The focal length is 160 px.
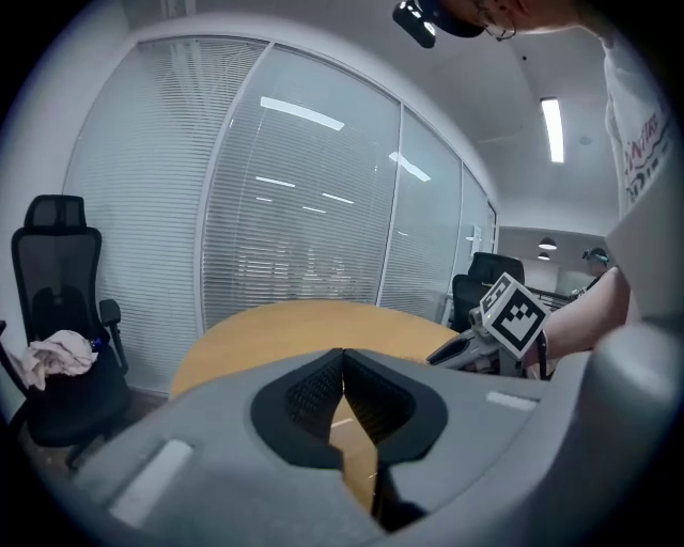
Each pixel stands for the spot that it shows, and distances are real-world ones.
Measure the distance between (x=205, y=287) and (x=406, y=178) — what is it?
1521 mm

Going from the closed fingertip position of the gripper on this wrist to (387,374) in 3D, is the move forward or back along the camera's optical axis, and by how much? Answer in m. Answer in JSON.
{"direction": "back", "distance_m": 0.039}

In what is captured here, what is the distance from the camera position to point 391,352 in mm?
467

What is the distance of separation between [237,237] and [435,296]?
1.790 metres

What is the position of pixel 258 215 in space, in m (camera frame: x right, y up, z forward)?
(-0.423, 0.283, 0.741)

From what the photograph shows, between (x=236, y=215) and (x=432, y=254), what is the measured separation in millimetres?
1560

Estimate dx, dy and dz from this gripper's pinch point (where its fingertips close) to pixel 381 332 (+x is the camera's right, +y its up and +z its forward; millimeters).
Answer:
(146, -189, 489)

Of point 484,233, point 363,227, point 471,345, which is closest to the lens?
point 471,345

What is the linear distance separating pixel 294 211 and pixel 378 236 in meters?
0.585

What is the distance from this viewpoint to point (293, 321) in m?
0.597

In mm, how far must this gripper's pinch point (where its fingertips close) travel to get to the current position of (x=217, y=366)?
366

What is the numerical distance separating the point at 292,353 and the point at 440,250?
63.84 inches

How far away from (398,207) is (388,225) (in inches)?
6.65

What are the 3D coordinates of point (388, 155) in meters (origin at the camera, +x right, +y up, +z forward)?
(0.344, 0.854, 1.016)

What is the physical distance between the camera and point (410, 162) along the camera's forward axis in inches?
44.19

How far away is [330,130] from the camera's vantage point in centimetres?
80.8

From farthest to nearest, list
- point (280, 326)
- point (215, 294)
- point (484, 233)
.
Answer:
point (484, 233), point (215, 294), point (280, 326)

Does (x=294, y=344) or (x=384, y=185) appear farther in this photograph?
(x=384, y=185)

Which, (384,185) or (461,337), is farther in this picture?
(384,185)

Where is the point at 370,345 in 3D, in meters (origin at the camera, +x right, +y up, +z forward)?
(0.094, -0.245, 0.496)

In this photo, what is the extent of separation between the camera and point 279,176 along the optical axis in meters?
0.749

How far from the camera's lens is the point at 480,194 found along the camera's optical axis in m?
1.904

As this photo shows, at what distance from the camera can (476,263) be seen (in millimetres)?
847

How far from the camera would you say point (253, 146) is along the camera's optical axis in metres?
0.655

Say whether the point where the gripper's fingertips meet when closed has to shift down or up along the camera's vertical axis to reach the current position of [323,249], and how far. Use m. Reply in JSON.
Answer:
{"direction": "up", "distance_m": 0.179}

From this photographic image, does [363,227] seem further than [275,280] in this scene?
Yes

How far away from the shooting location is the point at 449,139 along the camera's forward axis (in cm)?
139.0
